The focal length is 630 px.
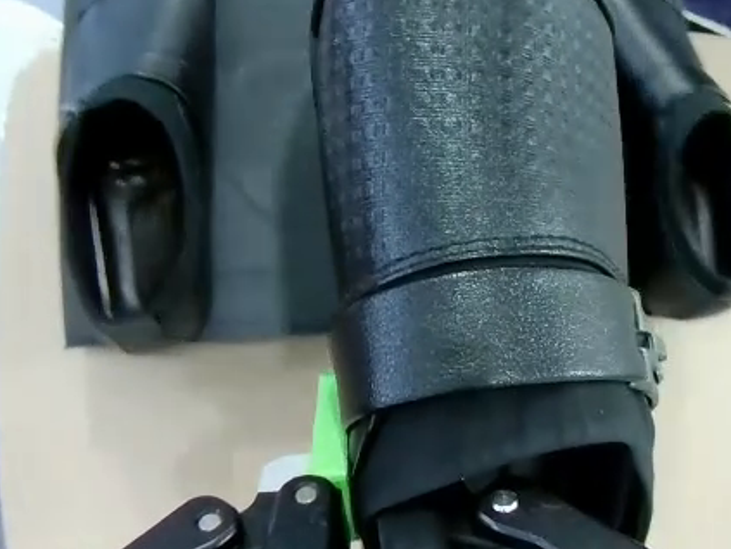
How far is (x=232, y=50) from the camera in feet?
1.211

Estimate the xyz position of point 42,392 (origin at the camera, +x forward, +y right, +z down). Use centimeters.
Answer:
(40.2, -23.0, 8.7)

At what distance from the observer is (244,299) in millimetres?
368

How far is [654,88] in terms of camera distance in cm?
32.1

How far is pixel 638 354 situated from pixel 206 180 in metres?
0.273

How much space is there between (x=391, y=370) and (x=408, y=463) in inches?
0.64

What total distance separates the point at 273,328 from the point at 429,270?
27.1 centimetres

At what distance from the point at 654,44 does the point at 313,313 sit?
26.3 cm

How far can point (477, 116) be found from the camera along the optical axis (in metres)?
0.111

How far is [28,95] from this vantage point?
0.454m

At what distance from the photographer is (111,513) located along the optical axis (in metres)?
0.387

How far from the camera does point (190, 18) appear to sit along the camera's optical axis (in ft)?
1.048

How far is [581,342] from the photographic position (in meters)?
0.103

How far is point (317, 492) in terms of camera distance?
0.350 feet

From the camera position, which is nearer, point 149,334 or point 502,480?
point 502,480

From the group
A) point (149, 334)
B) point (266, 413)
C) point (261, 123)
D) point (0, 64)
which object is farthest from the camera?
point (0, 64)

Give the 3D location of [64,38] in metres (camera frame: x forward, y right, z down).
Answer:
(0.358, -0.197, -0.153)

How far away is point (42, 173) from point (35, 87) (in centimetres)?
8.2

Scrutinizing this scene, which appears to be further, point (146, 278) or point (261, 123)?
point (261, 123)

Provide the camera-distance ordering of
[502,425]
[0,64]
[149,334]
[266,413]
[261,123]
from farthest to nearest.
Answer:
[0,64]
[266,413]
[261,123]
[149,334]
[502,425]

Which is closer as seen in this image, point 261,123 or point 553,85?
point 553,85

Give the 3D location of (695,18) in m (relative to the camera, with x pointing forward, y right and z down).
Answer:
(0.571, 0.358, -0.272)

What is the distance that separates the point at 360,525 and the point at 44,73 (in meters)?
0.493
